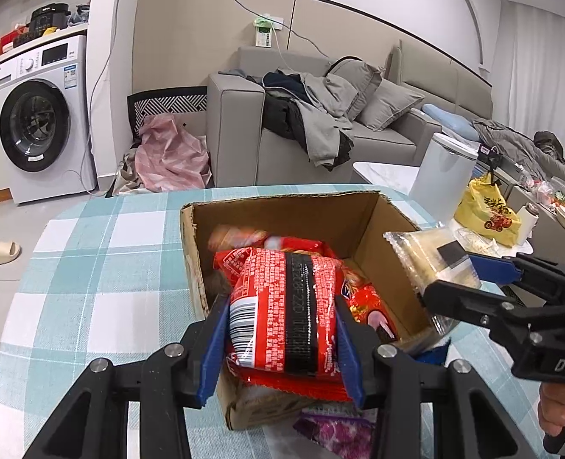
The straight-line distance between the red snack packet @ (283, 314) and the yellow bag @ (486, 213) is 767 mm.
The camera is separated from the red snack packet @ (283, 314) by 97 mm.
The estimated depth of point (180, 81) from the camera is 1390 mm.
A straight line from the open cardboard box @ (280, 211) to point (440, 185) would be 509 mm long.
